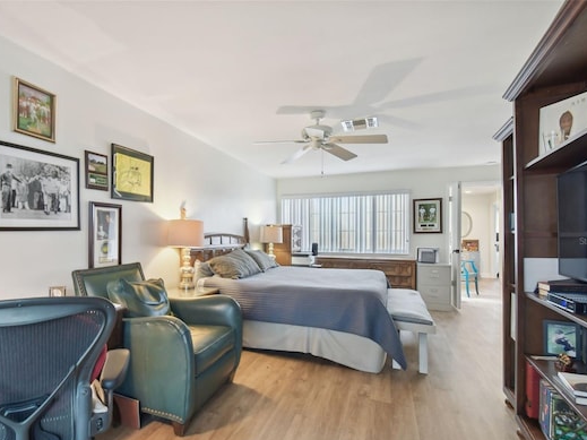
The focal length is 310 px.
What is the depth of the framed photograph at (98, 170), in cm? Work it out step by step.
Edge pixels: (96, 152), (97, 190)
True size ≈ 31.2 cm
Size in the image = √((97 - 96)² + (190 - 152)²) = 38 px
Distance from the camera = focal length × true size / size in the image = 310 × 31.2 / 38 = 254.5 cm
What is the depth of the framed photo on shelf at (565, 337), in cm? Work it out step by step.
Edge pixels: (544, 339), (581, 339)
True size ≈ 21.4 cm
Size in the image = 581 - 544 = 37 px
Distance from the camera = focal length × true size / size in the image = 310 × 21.4 / 37 = 179.3 cm
